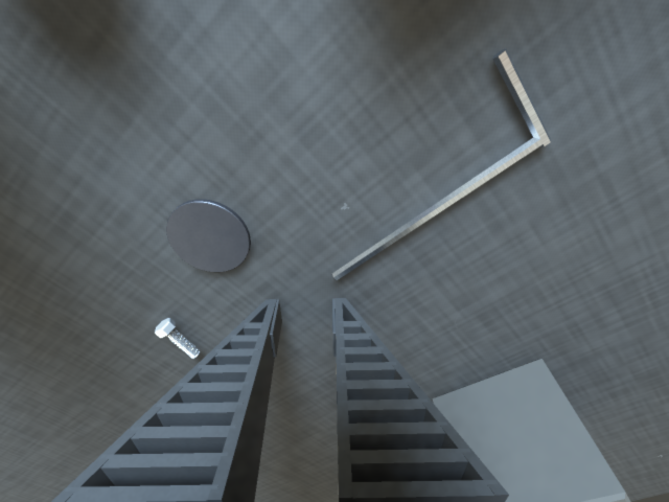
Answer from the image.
**Question:** Is 20 centimeters more than the distance from the fingertips to the cube? Reply YES or NO.
**Answer:** YES

**Question:** What about the bolt, within 10 centimeters of the jaw tips? Reply YES or NO.
**Answer:** YES

**Question:** Does reaching the hex key mean moving the hand left or right? Answer in a sentence.
**Answer:** For the hex key, it's right.

**Question:** Are your fingers closer to the coin or the spot at (8, 355)? Answer in a sentence.
**Answer:** My pick is the coin.

